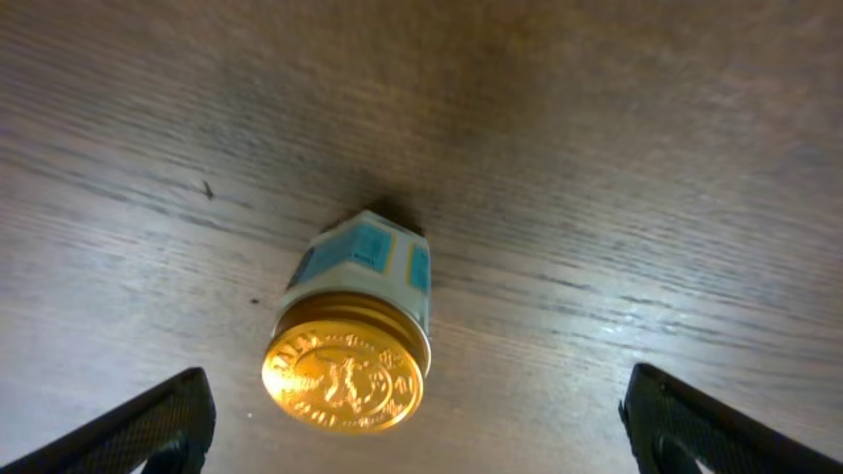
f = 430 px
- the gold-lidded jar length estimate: 5.9cm.
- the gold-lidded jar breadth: 3.8cm.
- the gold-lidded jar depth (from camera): 9.7cm.
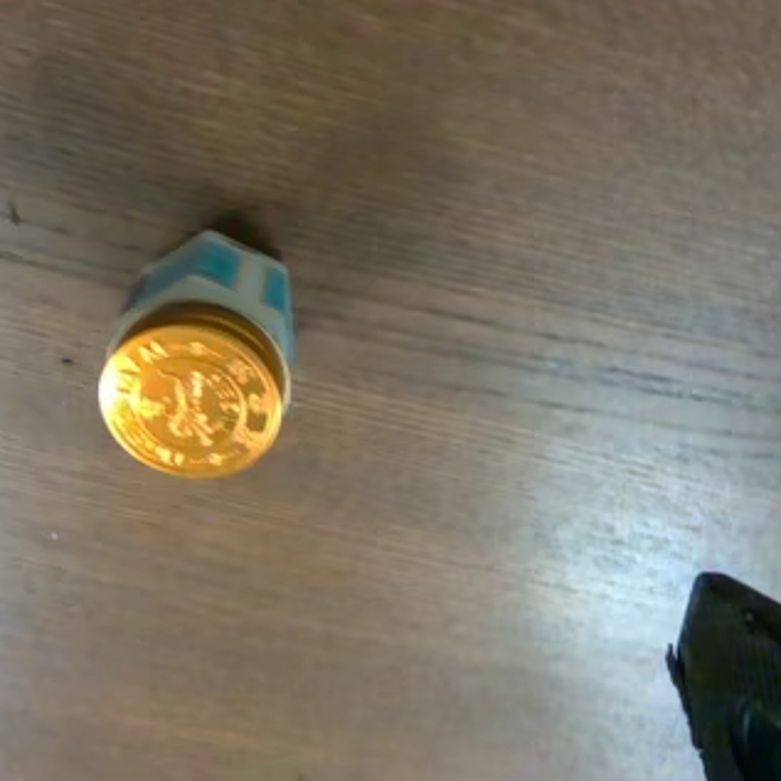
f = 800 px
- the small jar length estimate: 5.8cm.
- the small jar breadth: 4.0cm.
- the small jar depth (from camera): 16.7cm.
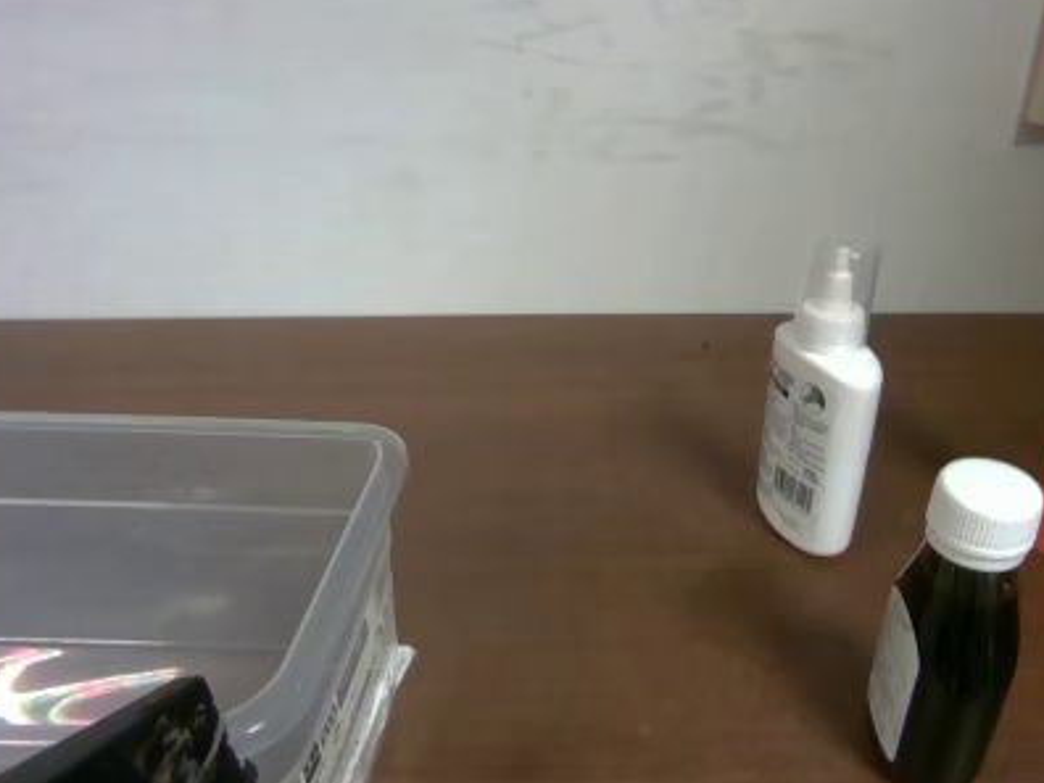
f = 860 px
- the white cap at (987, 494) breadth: 2.9cm.
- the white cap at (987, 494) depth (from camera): 23.9cm.
